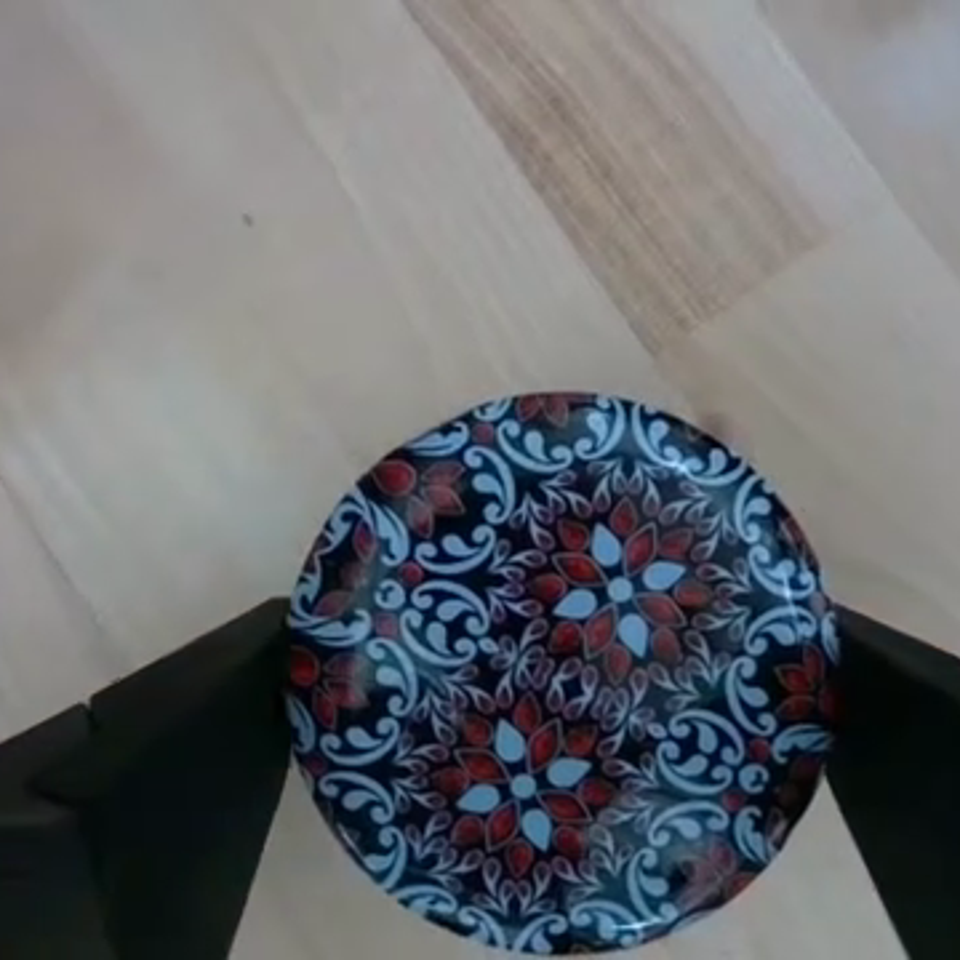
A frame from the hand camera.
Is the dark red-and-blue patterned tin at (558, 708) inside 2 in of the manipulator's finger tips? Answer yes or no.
Yes

